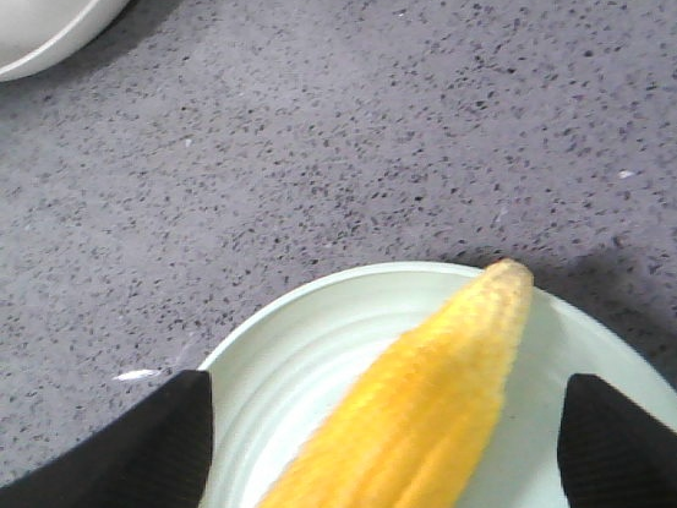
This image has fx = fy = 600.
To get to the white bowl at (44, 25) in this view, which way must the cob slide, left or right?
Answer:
left
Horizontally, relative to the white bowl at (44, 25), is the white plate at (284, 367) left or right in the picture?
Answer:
right
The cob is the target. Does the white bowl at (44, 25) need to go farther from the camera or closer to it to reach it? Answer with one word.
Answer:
closer
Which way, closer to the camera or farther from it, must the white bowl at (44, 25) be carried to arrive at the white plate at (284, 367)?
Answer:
closer
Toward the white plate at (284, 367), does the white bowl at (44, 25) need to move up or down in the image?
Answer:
down
